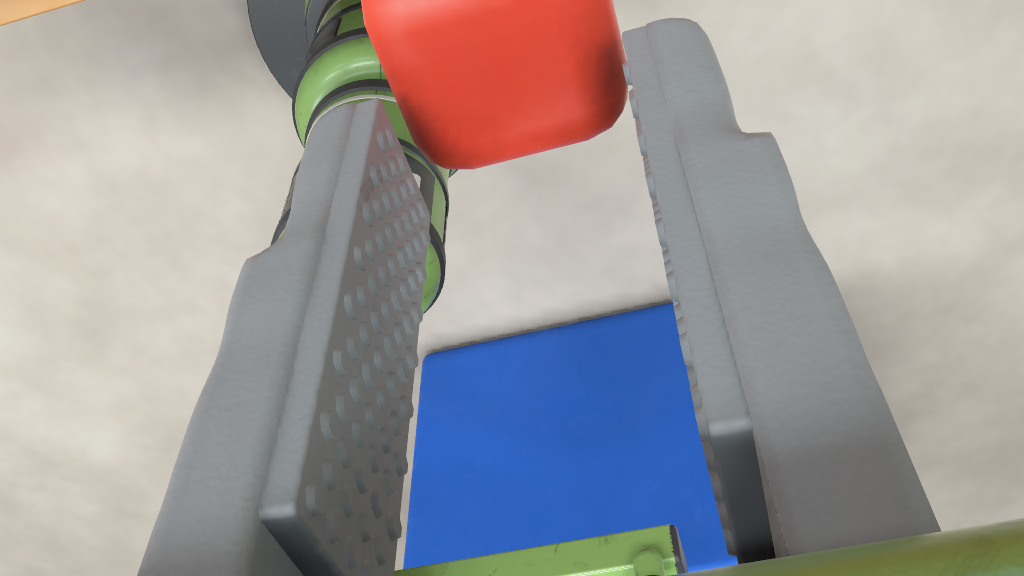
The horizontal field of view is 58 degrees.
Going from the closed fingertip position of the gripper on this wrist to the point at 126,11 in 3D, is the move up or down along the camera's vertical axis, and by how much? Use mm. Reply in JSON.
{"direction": "up", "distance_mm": 354}

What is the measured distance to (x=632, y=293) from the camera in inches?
64.24

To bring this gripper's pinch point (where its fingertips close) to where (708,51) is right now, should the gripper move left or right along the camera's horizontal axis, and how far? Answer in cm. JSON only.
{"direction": "right", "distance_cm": 2.3}

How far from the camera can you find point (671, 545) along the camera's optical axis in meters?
0.555

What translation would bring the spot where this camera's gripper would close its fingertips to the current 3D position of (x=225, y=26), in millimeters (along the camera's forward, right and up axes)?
(1158, -404, 337)

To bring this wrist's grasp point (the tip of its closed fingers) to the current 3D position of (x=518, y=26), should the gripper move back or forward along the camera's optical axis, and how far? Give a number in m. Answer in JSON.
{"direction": "back", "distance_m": 0.022}

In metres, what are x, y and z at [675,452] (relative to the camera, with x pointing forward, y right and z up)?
(1.388, 0.246, -0.247)

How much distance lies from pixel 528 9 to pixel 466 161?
25 millimetres

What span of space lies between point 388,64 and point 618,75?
0.032 meters

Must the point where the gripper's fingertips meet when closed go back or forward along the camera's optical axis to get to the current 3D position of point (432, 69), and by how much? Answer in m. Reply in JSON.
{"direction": "back", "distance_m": 0.018}

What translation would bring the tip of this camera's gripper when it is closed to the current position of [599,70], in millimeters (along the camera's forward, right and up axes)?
(-16, 11, -1)

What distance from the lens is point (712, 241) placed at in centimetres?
8.5

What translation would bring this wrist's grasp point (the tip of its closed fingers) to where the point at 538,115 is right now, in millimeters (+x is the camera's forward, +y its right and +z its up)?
(-13, 3, -7)

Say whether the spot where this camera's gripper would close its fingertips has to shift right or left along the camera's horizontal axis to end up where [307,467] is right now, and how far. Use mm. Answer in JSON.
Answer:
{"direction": "left", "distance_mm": 19}

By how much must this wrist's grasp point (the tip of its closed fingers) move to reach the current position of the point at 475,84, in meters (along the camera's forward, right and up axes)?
(-0.016, -0.006, -0.003)

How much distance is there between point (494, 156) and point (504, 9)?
0.023m

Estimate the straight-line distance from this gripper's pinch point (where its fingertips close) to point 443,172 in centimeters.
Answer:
79.4

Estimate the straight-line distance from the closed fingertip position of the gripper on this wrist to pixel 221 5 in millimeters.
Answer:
1260

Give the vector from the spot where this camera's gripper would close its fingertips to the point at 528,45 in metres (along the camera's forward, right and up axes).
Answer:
(-0.020, 0.001, 0.001)

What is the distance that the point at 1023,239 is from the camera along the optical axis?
5.114ft
